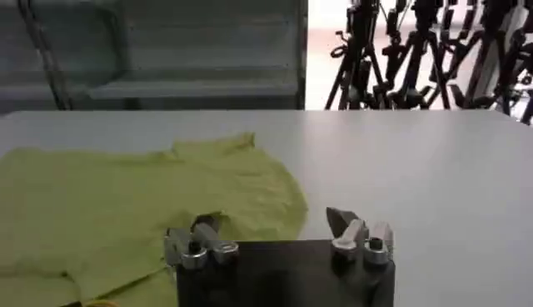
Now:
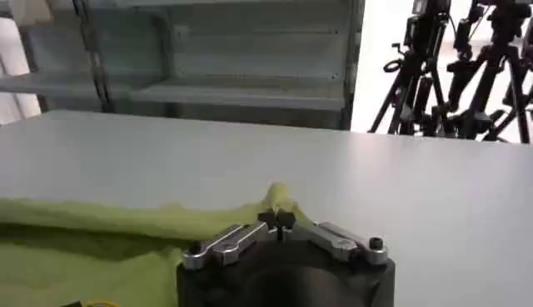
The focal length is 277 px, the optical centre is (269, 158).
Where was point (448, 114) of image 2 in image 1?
[387, 92]
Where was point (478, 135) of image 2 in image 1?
[412, 108]
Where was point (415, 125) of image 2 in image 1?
[361, 103]
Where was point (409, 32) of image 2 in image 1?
[349, 21]
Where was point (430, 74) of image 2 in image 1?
[369, 58]
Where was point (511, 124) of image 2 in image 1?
[438, 98]
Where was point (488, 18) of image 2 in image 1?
[412, 8]
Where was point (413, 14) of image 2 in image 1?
[351, 5]
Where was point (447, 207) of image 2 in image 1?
[374, 158]
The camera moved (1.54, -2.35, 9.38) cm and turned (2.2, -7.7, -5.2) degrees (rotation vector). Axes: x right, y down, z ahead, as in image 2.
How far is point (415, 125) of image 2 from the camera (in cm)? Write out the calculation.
Same point in image 1: (361, 103)
Lens distortion: small
Without the rotation = (361, 103) rotated by (-2.2, 7.7, 5.2) degrees = (408, 122)
Parallax in x = 408 - 415 = -7 px, too small to triangulate
Estimated depth ~ 103.0 cm
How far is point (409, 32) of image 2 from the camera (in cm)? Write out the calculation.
Same point in image 1: (349, 21)
Lens distortion: small
Without the rotation = (349, 21) rotated by (-2.2, 7.7, 5.2) degrees = (402, 37)
Parallax in x = 402 - 409 = -7 px, too small to triangulate
Estimated depth ~ 103.4 cm
